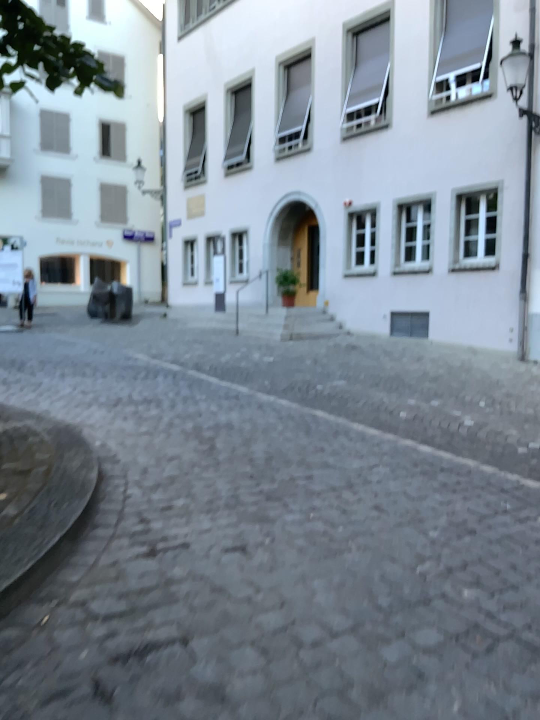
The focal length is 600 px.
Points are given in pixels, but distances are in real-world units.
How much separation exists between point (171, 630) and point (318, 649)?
533 millimetres

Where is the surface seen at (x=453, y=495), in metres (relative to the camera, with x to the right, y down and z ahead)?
(1.28, 0.99, 4.19)

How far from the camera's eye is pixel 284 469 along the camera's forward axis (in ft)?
14.4

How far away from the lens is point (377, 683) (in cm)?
201

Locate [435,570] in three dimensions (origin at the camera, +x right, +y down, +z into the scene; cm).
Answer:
(81, 106, 293)

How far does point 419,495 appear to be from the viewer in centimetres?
411

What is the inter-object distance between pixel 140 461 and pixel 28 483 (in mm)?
976

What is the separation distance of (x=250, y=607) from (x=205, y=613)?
0.62 feet

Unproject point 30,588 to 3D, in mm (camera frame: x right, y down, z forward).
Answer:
(-937, 928, 2377)

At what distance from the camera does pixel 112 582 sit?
2.50 meters

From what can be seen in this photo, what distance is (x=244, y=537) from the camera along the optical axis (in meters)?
3.12

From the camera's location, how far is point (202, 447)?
478cm

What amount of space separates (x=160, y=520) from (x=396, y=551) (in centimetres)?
126

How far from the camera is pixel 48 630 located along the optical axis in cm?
213

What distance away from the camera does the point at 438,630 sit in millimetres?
2396

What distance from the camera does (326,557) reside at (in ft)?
9.75
